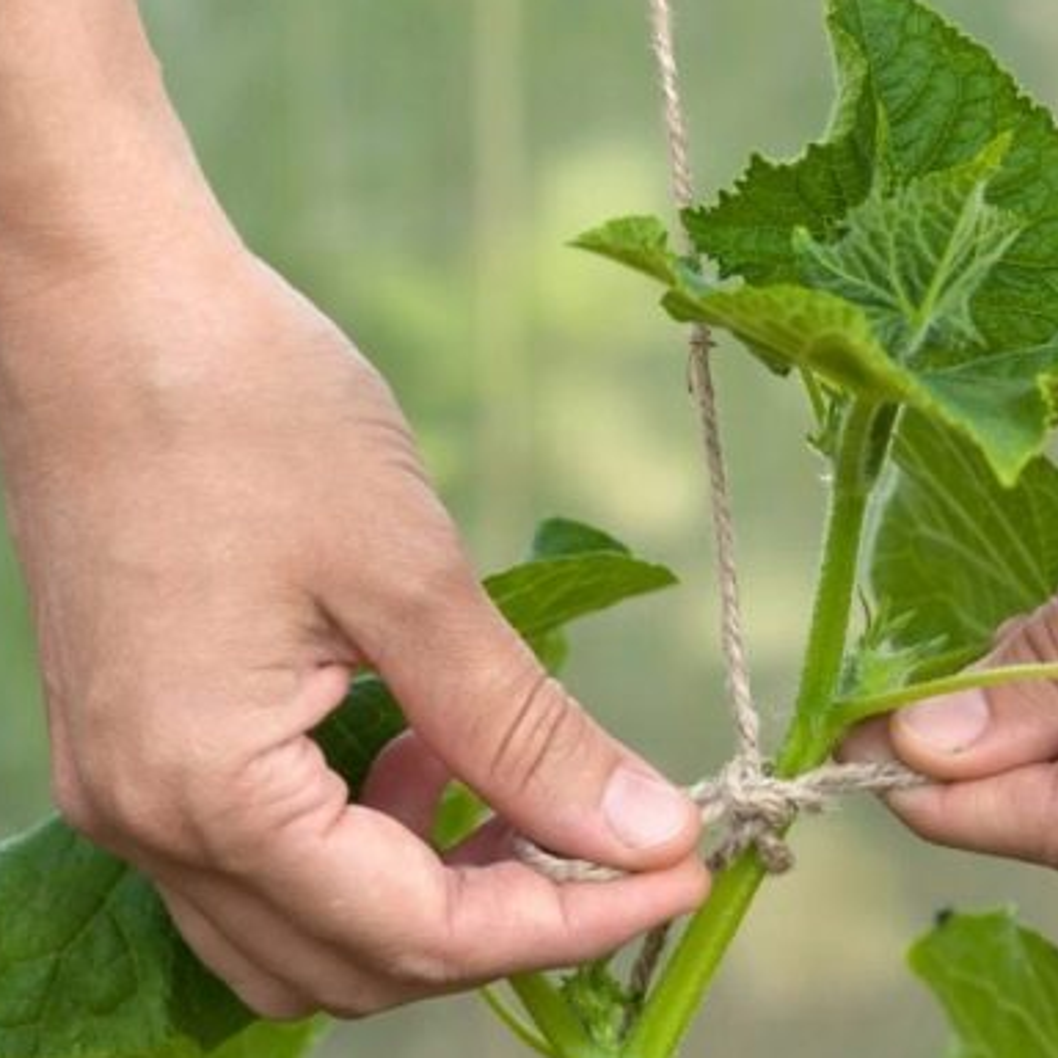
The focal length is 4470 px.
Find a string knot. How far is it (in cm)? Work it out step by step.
Position in the image: (748, 814)
Edges: (527, 863), (918, 775)
Size in the image = √((918 - 527)² + (863 - 775)²) = 401 px
Actual size ≈ 7.0 cm
Distance from the camera = focal length · actual size / size in the image = 4470 · 7.0 / 401 = 78.0 cm
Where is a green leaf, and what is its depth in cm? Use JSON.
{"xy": [907, 274], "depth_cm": 73.7}
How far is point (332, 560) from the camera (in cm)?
74.0
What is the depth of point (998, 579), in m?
0.884
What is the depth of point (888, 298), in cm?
73.9
